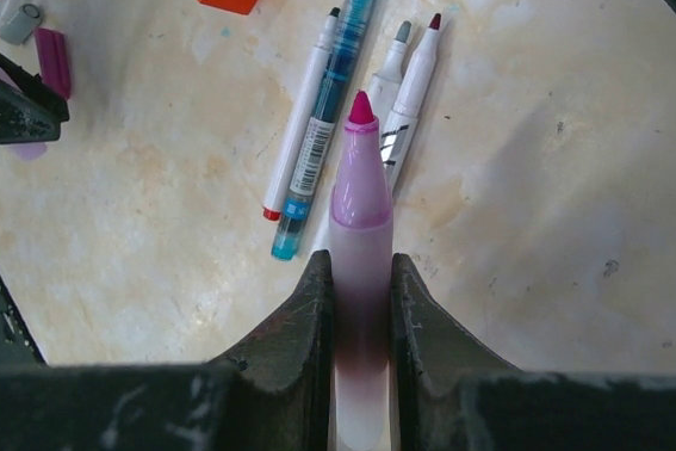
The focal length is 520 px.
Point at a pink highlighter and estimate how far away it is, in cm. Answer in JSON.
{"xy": [359, 197], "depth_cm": 10.7}
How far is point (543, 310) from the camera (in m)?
0.163
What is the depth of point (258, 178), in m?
0.222
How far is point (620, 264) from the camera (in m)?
0.151
